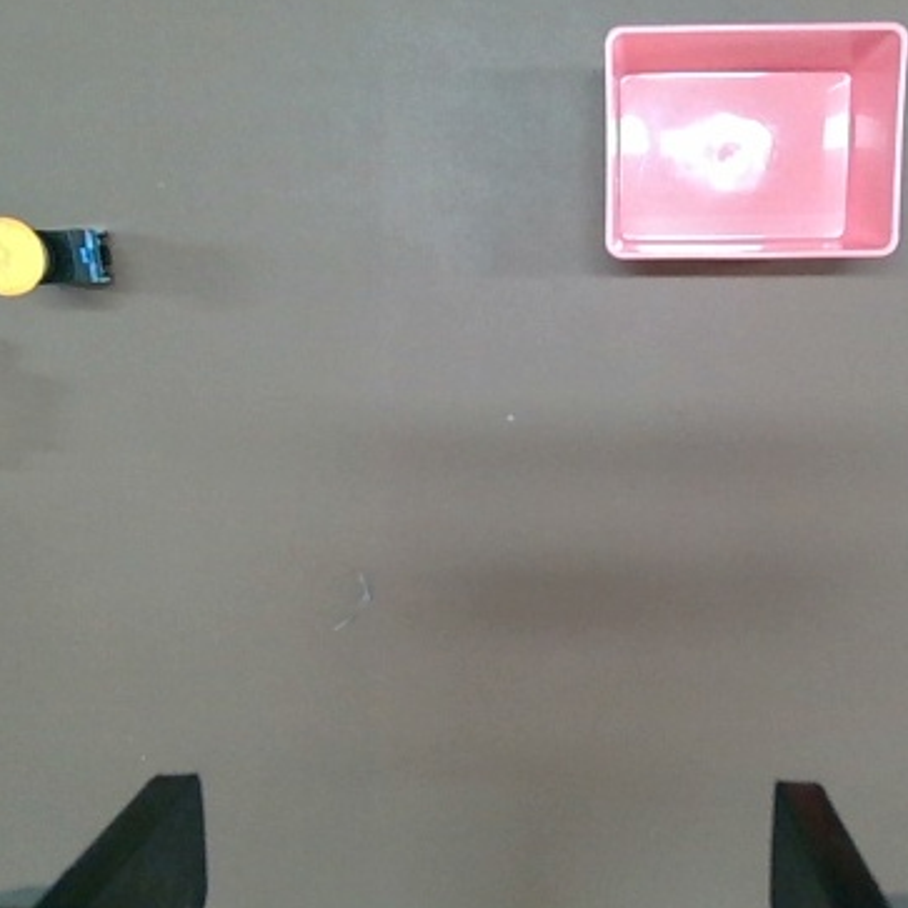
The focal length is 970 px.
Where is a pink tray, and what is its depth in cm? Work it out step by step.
Pixel: (751, 136)
Edges: (755, 27), (758, 257)
Apparent span = sqrt((758 - 755)^2 + (257 - 27)^2) = 230 px
Physical span: about 11.8 cm
Distance = focal length * physical span / apparent span = 970 * 11.8 / 230 = 49.8 cm
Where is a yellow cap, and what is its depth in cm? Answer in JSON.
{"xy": [8, 261], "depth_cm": 47.7}
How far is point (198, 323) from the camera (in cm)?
55.9
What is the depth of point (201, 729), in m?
0.609
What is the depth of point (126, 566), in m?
0.589
